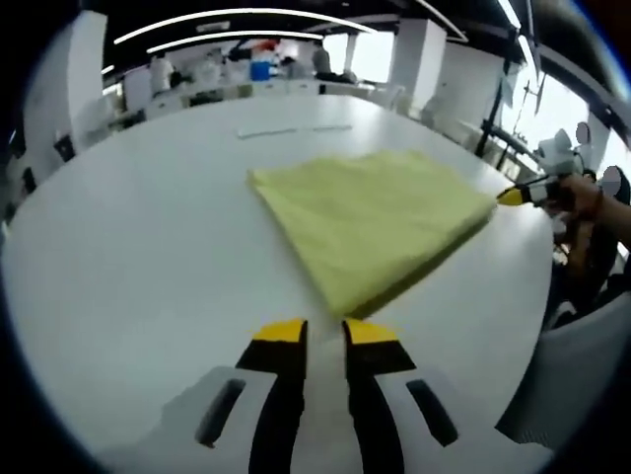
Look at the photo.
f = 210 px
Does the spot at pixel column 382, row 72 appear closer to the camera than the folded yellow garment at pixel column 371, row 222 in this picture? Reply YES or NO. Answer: NO
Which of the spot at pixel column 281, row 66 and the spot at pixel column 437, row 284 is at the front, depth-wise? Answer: the spot at pixel column 437, row 284
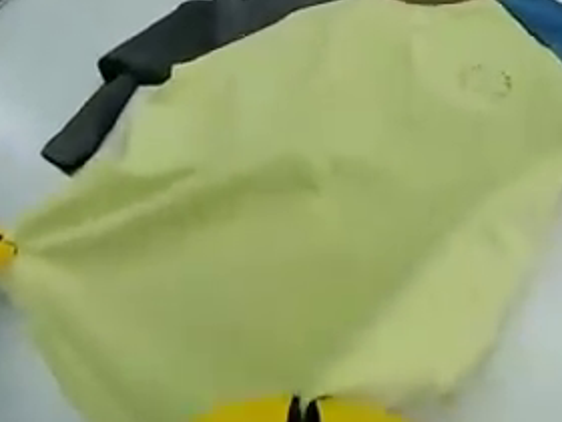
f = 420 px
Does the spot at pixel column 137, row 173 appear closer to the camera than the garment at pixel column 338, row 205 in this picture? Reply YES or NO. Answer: NO
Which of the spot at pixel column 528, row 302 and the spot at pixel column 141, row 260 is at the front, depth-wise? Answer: the spot at pixel column 528, row 302
